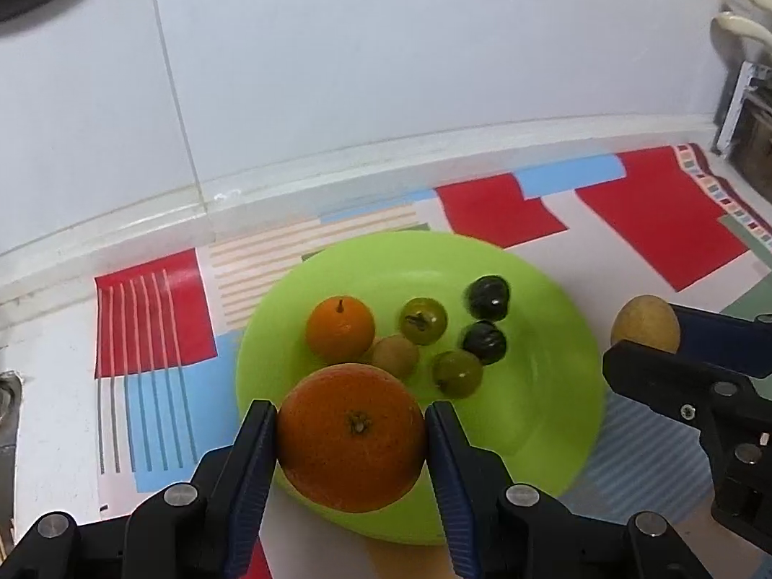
**Question:** How wide is the large orange at pixel <349, 427> from the gripper's point of view?
**Answer:** 3.6 centimeters

**Question:** Need the closer of the large orange at pixel <349, 427> and the round orange fruit at pixel <341, 325> to the camera.
**Answer:** the large orange

**Question:** How far back from the lens is the green plate?
**Answer:** 23.4 centimeters

